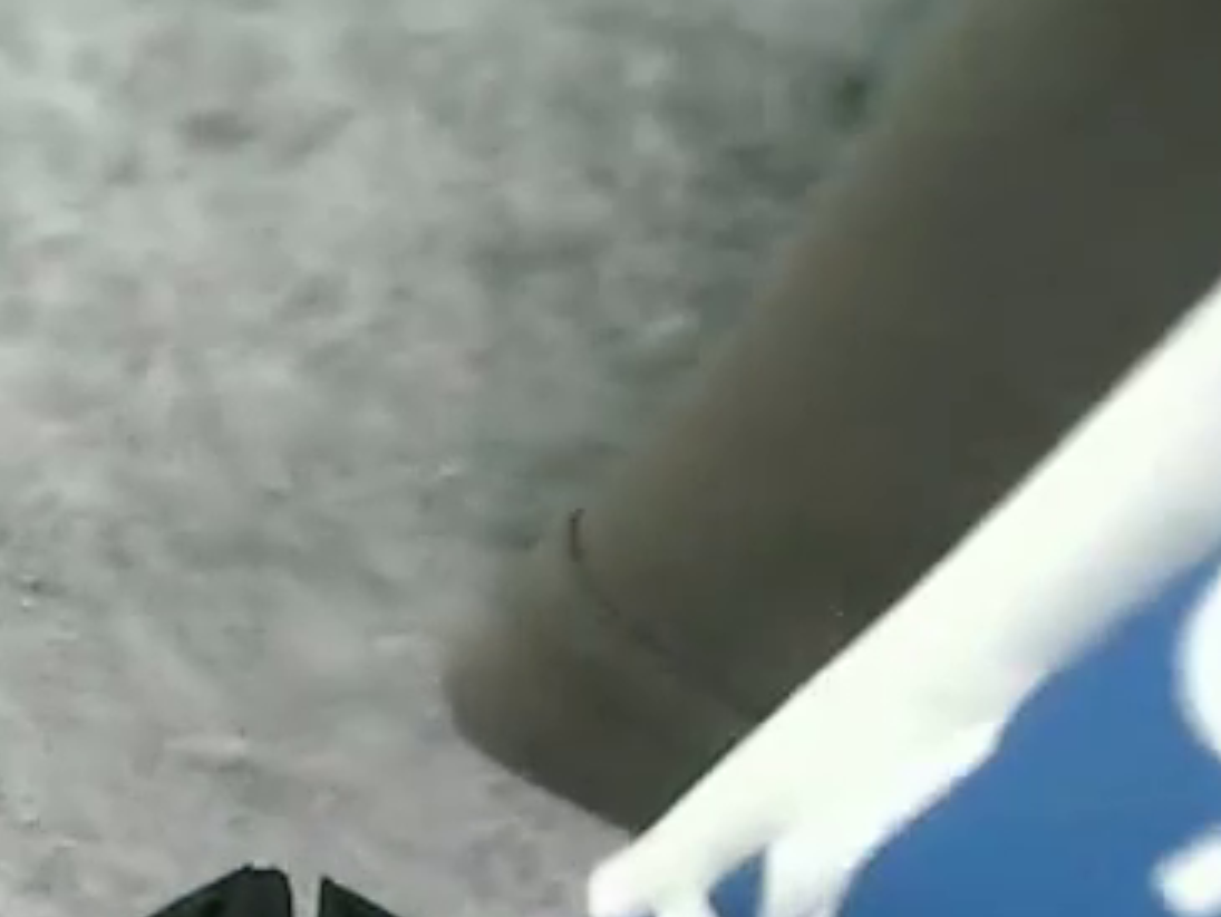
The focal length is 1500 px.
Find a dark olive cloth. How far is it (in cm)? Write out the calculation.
Pixel: (961, 369)
Edges: (831, 192), (1076, 420)
Apparent size = sqrt((1076 - 831)^2 + (420 - 192)^2) = 335 px
True size: about 2.1 cm
Distance from the camera = focal length * true size / apparent size = 1500 * 2.1 / 335 = 9.4 cm
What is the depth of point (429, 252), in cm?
11.5
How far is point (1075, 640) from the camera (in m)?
0.090
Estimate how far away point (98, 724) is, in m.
0.151
